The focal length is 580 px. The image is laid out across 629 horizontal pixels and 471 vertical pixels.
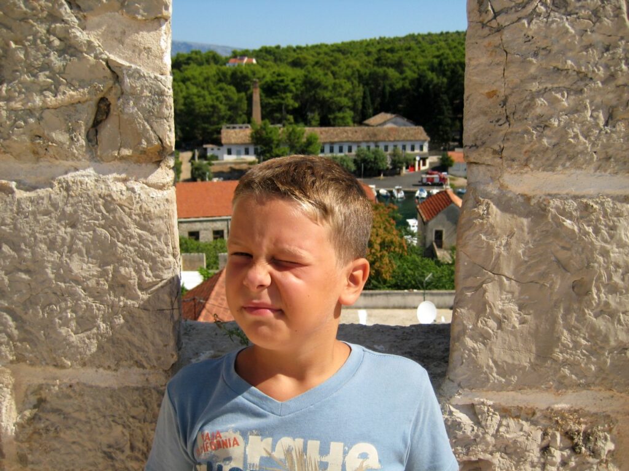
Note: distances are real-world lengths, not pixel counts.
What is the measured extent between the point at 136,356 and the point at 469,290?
840mm

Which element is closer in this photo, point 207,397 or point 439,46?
point 207,397

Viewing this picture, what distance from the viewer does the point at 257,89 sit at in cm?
5522

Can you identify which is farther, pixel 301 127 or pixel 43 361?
pixel 301 127

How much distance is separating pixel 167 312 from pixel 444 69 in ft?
182

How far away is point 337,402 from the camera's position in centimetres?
120

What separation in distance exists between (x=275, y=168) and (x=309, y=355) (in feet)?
1.34

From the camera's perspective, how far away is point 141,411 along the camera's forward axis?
58.5 inches

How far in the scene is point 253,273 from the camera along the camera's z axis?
44.9 inches

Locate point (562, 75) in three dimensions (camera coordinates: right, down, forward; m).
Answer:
(0.53, -0.34, 1.23)

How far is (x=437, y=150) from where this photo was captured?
169 feet

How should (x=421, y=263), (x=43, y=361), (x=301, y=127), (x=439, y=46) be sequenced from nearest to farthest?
(x=43, y=361), (x=421, y=263), (x=301, y=127), (x=439, y=46)

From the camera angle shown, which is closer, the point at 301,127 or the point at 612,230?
the point at 612,230

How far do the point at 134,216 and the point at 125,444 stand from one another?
61 centimetres

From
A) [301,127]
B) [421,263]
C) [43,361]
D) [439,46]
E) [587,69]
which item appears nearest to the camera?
[587,69]

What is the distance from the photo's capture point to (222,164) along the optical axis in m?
46.1

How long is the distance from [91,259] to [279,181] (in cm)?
54

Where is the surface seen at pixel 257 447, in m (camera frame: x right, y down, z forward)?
(-0.12, 0.43, 1.16)

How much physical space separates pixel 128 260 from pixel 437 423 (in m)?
0.81

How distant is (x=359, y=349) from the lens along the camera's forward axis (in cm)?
132

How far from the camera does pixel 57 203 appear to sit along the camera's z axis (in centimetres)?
137

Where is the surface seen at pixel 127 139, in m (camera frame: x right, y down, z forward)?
(-0.44, -0.23, 1.36)

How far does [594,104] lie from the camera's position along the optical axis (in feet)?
4.03
